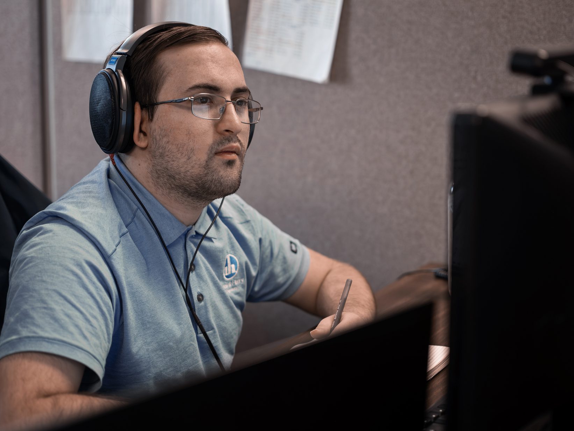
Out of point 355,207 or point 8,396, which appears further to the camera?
point 355,207

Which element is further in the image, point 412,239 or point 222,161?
point 412,239

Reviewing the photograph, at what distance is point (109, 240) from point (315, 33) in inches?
32.0

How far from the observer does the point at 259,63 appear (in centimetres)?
144

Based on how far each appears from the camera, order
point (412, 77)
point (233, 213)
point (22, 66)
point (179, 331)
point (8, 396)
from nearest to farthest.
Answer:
point (8, 396) → point (179, 331) → point (233, 213) → point (412, 77) → point (22, 66)

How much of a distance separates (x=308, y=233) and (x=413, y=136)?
376 mm

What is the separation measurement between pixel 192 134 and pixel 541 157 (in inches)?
26.5

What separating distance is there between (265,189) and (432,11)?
61 centimetres

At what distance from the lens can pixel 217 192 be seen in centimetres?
95

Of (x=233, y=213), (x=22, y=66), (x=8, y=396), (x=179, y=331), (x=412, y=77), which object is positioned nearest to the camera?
(x=8, y=396)

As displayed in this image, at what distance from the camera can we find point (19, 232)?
106cm

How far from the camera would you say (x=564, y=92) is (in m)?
0.38

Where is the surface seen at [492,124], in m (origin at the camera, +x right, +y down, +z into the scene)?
(0.12, -0.05, 0.33)

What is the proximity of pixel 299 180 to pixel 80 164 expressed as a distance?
0.70m

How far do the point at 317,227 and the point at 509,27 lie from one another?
26.0 inches

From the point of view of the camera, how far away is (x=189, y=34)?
3.14 ft

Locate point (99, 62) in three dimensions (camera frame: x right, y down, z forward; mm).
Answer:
(-535, -437, 1599)

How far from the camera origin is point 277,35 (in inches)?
55.3

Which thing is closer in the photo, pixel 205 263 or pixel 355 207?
pixel 205 263

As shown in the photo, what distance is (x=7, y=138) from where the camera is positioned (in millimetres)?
1693

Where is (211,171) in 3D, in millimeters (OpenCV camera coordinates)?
(-127, -75, 939)

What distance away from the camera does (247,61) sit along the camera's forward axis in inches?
56.9

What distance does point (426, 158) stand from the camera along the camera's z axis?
4.38ft
